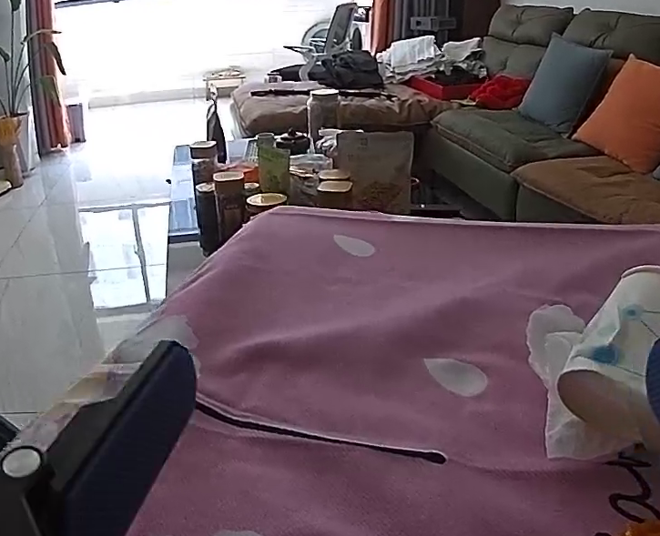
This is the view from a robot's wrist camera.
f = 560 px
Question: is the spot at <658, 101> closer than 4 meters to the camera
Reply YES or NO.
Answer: YES

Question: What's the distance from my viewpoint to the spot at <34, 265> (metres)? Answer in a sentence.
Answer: I'd estimate 1.96 meters.

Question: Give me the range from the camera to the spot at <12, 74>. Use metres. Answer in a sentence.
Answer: Its depth is about 2.69 meters.

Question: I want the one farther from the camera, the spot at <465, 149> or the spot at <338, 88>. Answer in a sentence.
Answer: The more distant is the spot at <338, 88>.

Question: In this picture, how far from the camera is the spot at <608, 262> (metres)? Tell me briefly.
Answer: Maybe 0.35 meters.

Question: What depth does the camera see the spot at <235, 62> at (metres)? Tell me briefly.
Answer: Somewhere near 4.36 meters.

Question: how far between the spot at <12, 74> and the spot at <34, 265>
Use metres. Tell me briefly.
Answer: Roughly 1.44 meters.

